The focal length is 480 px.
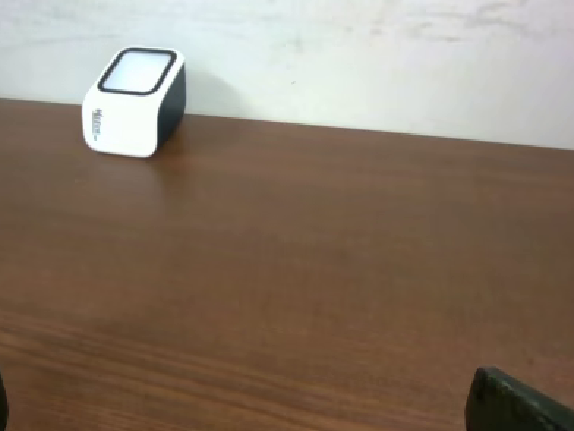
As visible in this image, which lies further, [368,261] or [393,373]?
[368,261]

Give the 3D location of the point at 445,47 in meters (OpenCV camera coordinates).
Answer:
(0.175, -0.187, 0.551)

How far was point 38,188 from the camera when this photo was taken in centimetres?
45.0

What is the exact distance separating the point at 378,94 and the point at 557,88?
19.1 centimetres

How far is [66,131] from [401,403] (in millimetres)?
494

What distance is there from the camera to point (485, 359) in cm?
31.3

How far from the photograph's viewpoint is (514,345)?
32.4 centimetres

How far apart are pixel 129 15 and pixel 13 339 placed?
1.431 feet

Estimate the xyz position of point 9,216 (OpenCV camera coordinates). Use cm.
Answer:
(-25.4, 0.1, 40.8)

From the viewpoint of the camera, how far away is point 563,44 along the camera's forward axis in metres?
0.536

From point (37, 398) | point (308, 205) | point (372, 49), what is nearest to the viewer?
point (37, 398)

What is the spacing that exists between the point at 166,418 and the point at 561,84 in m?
0.539

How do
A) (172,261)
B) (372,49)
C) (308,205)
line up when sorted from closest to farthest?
(172,261), (308,205), (372,49)

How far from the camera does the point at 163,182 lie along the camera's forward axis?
1.558 ft

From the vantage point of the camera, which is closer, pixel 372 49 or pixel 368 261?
pixel 368 261

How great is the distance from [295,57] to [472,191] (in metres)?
0.254

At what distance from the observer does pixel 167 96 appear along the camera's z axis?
51.0 cm

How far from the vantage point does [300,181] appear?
0.490m

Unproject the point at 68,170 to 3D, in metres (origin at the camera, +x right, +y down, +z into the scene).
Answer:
(-0.234, -0.048, 0.485)

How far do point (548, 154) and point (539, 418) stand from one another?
1.860 feet

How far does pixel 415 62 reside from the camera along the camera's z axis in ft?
1.847

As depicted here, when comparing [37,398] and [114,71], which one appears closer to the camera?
[37,398]

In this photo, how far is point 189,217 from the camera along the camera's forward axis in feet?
1.391
